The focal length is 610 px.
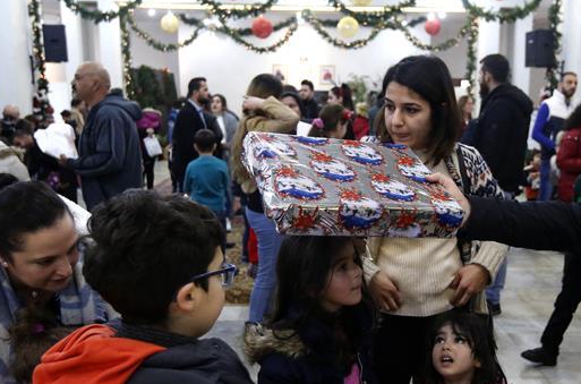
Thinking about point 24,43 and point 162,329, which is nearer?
point 162,329

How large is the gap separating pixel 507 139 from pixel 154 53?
1784cm

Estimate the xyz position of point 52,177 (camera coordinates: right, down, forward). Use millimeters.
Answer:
(-2139, -125, 5716)

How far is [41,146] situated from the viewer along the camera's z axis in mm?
5436

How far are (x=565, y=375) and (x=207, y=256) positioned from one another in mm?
3299

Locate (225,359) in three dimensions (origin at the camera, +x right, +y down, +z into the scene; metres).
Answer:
(-0.12, 0.31, 1.11)

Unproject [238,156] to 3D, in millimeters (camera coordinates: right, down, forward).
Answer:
(-293, -198, 3543)

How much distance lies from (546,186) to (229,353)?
22.9ft

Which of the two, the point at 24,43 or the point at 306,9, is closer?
the point at 24,43

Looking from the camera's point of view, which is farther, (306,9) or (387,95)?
(306,9)

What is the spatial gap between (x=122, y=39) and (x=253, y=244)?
1069 centimetres

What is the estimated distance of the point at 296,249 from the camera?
170cm

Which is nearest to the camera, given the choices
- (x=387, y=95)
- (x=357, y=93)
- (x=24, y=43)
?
(x=387, y=95)

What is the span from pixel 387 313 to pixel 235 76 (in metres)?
18.3

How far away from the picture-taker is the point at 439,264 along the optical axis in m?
1.93

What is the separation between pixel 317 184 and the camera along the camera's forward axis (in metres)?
1.28

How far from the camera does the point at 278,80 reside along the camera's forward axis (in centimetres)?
450

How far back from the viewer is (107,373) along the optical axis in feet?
3.24

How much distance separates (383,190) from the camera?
4.33ft

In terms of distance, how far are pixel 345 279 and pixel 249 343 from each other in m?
0.32

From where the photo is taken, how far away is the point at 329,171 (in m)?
1.36

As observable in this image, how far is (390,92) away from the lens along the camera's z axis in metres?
1.98

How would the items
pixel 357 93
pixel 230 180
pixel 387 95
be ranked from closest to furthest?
1. pixel 387 95
2. pixel 230 180
3. pixel 357 93
